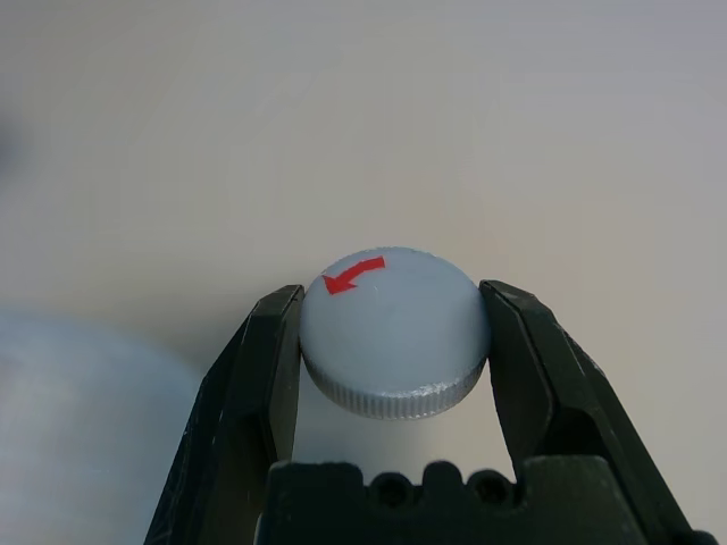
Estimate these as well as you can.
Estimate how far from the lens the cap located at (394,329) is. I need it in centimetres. 11.1 centimetres.
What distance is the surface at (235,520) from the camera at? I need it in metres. 0.072 metres.
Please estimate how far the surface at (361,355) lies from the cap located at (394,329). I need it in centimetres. 1.1 centimetres.
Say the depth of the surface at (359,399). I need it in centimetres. 10.4 centimetres.
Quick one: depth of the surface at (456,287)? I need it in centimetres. 12.0 centimetres.
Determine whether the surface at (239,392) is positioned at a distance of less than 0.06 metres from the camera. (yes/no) No.
